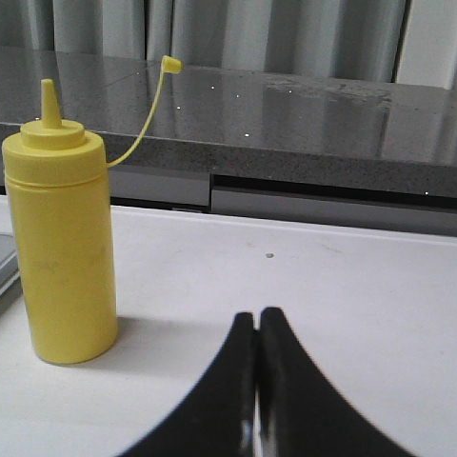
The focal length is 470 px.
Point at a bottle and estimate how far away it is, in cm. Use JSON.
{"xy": [56, 173], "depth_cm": 28.5}
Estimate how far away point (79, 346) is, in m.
0.342
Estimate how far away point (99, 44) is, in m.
1.148
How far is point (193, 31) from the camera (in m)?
1.107
